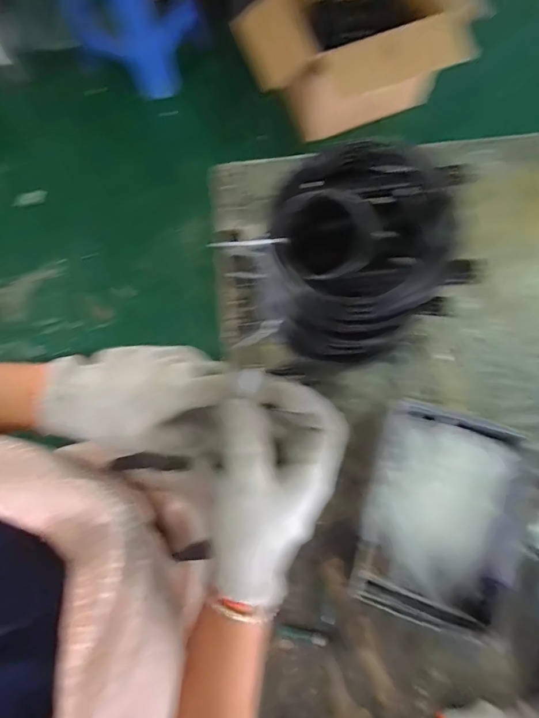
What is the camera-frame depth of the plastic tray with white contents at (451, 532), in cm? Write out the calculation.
Edges: (469, 416), (419, 625)
Physical size across the view ≈ 28.6 cm
Apparent size = √((469 − 419)² + (625 − 416)²) = 215 px
Focal length ≈ 400 px
Depth = focal length × physical size ÷ apparent size = 400 × 28.6 ÷ 215 = 53.2 cm
